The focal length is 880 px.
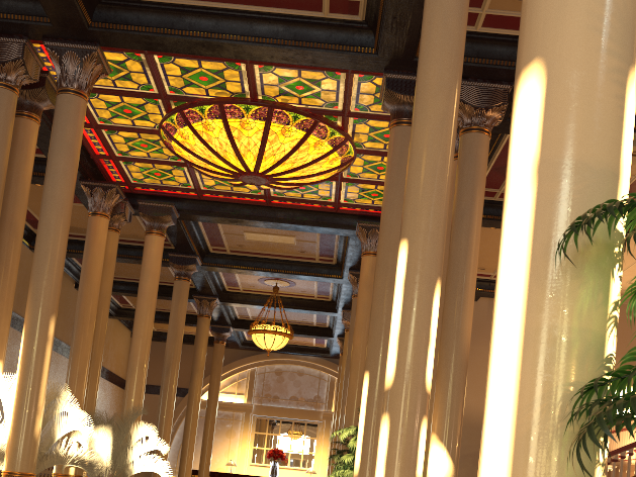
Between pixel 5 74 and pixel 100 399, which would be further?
pixel 100 399

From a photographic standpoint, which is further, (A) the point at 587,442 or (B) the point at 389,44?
(B) the point at 389,44

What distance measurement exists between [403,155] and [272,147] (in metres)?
2.83

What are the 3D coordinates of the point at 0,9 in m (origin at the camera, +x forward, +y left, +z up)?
(10.46, 3.58, 2.49)

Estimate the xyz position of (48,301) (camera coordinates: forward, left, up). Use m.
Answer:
(10.06, 3.07, -0.72)

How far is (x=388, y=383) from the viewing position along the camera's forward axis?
6464 mm

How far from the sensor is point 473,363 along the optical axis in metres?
20.6

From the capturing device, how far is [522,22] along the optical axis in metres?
2.79

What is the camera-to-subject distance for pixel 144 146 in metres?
14.4

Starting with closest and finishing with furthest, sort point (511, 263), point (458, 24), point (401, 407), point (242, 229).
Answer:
point (511, 263)
point (401, 407)
point (458, 24)
point (242, 229)

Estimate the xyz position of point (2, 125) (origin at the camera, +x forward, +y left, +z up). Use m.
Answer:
(10.66, 3.69, 1.27)

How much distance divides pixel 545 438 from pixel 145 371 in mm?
13832

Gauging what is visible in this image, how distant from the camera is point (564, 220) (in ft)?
8.05

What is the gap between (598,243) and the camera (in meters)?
2.44

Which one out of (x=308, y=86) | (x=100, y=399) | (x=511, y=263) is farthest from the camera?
(x=100, y=399)

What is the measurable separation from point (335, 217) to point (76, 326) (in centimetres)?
507

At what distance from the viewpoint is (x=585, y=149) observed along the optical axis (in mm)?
2506

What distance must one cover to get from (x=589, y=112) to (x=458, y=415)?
759 cm

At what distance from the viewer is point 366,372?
32.5 feet

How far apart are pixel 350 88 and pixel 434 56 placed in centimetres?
470

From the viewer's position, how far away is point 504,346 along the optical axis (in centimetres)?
244

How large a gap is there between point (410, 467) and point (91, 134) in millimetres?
9608

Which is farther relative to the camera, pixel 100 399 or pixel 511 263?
pixel 100 399
